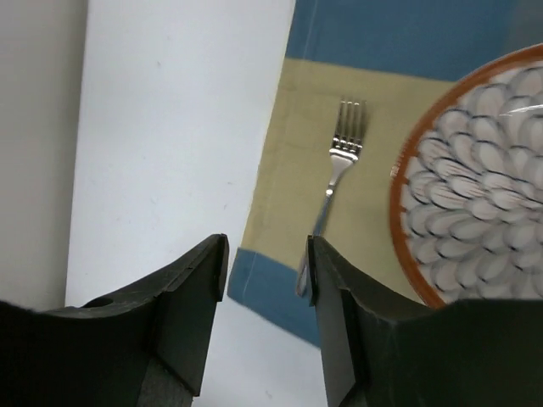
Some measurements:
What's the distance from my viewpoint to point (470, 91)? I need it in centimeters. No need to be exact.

It's 23 centimeters away.

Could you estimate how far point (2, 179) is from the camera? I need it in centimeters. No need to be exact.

Approximately 45 centimeters.

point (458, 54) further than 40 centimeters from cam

No

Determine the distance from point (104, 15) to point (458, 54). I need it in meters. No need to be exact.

0.45 meters or so.

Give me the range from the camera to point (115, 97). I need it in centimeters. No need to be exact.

I'd estimate 45 centimeters.

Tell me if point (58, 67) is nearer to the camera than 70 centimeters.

Yes

